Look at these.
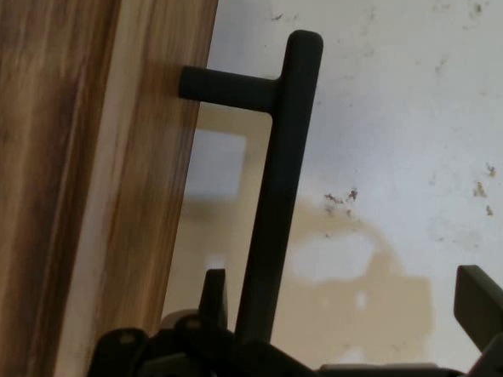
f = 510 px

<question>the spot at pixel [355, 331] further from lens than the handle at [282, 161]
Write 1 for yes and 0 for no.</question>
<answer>1</answer>
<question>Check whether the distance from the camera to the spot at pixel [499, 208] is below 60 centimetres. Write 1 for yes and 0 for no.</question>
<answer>1</answer>
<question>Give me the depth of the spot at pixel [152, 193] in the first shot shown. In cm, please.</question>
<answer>~20.6 centimetres</answer>
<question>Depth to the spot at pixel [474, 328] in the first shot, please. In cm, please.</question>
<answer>~16.1 centimetres</answer>
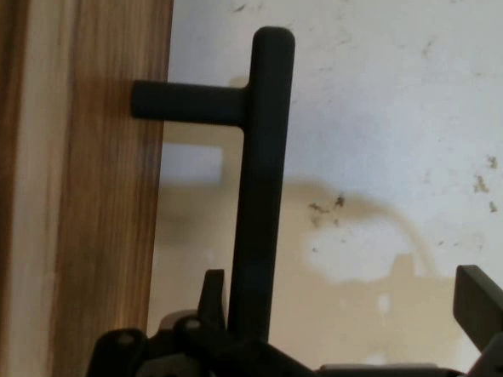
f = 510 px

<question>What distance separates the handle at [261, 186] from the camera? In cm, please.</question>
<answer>~17.1 centimetres</answer>
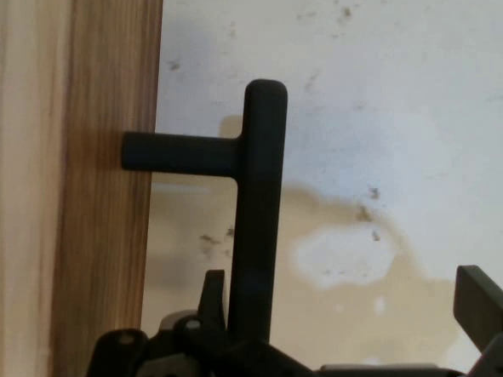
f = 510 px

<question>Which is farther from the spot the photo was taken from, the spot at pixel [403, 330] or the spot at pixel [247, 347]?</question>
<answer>the spot at pixel [403, 330]</answer>
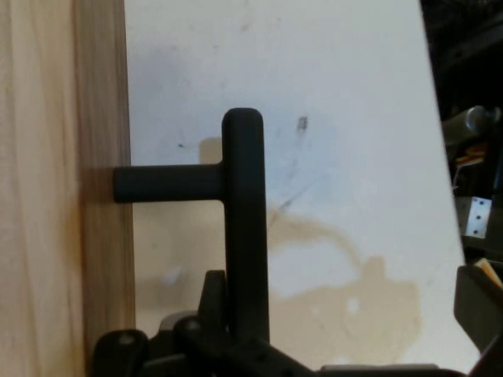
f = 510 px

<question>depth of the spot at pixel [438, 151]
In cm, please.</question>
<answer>~26.8 centimetres</answer>
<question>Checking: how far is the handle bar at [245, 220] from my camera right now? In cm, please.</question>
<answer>~16.9 centimetres</answer>
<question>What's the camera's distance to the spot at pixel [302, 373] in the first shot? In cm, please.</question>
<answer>~10.0 centimetres</answer>
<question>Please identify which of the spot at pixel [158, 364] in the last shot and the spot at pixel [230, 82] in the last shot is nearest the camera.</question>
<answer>the spot at pixel [158, 364] in the last shot</answer>
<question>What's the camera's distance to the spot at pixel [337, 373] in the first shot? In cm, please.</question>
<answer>~11.1 centimetres</answer>
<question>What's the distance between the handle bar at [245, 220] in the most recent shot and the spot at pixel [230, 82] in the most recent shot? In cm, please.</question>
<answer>~11.0 centimetres</answer>
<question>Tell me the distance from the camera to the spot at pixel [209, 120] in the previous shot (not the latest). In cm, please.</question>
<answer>~24.6 centimetres</answer>
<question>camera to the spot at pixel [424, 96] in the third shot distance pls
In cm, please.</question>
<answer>~24.3 centimetres</answer>
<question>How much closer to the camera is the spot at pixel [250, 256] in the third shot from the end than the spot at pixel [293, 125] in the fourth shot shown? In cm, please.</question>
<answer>8.9 centimetres</answer>
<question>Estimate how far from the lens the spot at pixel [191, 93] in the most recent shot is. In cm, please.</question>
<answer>~25.7 centimetres</answer>
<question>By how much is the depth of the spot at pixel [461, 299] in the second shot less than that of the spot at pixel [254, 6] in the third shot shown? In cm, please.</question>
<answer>7.4 centimetres</answer>
